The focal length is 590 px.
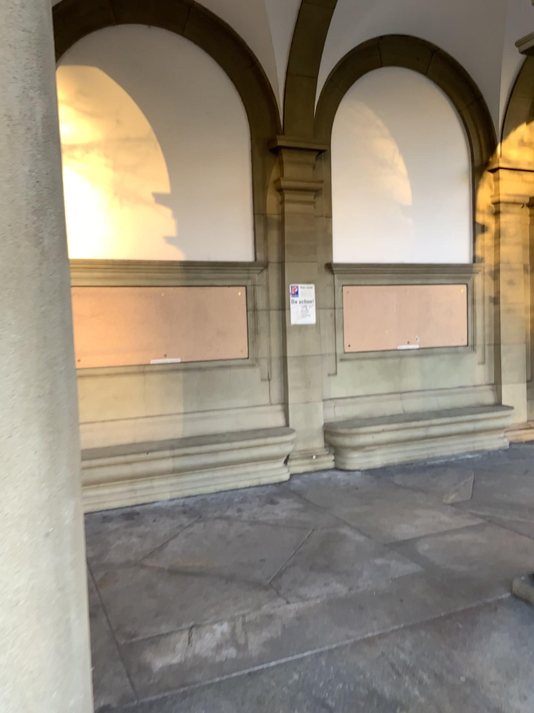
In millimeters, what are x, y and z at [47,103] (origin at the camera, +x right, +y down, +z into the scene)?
(-496, -556, 1349)

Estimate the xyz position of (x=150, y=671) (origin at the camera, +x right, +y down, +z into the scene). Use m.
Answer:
(-0.54, 1.51, 2.79)

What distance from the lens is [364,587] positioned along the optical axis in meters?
3.58

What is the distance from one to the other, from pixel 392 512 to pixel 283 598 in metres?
1.76

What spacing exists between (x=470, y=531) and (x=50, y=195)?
159 inches

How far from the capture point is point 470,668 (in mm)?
2748

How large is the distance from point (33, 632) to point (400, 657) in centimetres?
210

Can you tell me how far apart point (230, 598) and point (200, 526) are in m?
1.31

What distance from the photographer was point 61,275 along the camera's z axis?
4.48ft

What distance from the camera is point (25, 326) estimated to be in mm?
1302

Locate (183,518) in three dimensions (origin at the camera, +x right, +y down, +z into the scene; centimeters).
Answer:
(-69, 142, 498)

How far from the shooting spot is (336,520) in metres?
4.80

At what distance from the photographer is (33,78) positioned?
51.8 inches

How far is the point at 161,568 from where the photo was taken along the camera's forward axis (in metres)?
3.92

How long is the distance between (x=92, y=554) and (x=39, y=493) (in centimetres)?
311

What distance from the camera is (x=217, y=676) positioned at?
2.73 metres

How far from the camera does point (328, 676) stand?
270 centimetres

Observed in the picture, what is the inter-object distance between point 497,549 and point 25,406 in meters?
3.70
